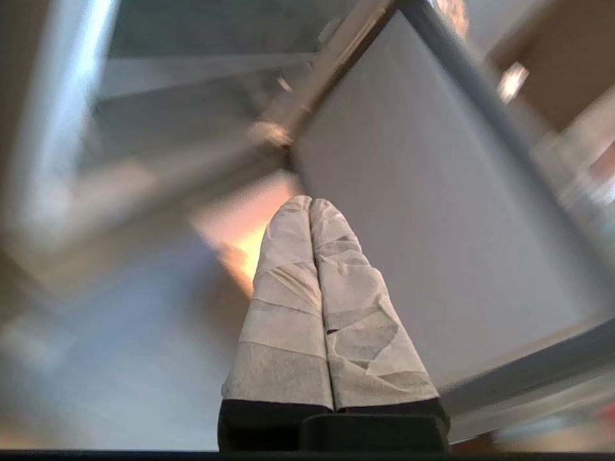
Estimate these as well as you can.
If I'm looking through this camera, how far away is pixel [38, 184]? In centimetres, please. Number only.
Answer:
33
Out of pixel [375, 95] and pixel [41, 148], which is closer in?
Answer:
pixel [41, 148]
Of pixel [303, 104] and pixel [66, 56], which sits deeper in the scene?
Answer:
pixel [303, 104]
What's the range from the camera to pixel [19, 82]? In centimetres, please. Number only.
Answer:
26
